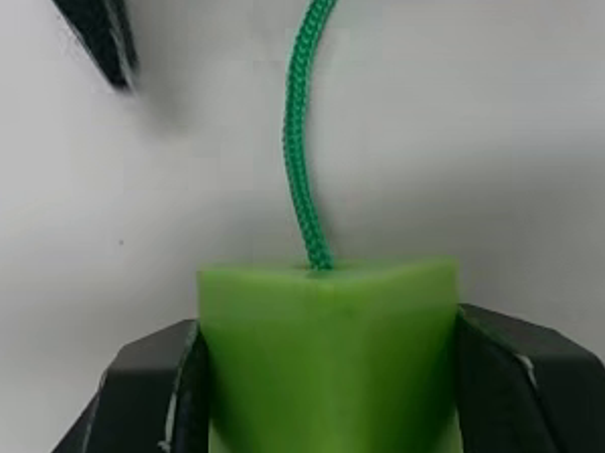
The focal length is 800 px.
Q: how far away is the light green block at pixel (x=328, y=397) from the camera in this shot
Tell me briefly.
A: The depth is 80 millimetres.
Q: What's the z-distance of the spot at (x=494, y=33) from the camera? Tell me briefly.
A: Estimated at 110 millimetres.
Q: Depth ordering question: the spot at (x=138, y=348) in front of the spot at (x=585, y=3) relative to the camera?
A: yep
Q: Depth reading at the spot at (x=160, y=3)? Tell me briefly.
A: 111 millimetres from the camera.
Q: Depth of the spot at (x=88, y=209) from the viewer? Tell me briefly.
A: It's roughly 107 millimetres from the lens.
